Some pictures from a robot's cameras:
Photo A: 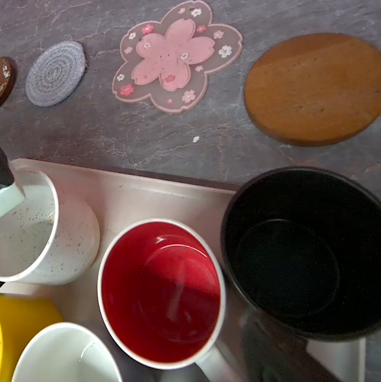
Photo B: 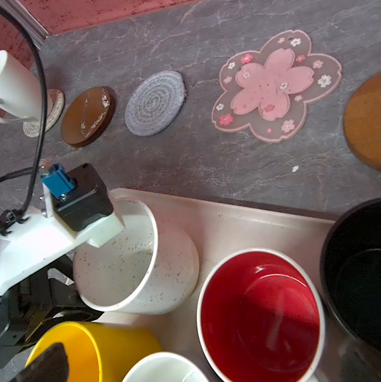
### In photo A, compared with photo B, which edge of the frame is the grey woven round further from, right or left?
right

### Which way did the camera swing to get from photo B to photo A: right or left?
right

